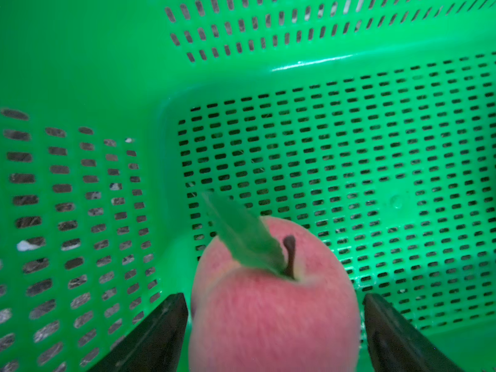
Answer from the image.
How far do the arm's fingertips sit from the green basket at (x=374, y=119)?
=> Approximately 12.6 cm.
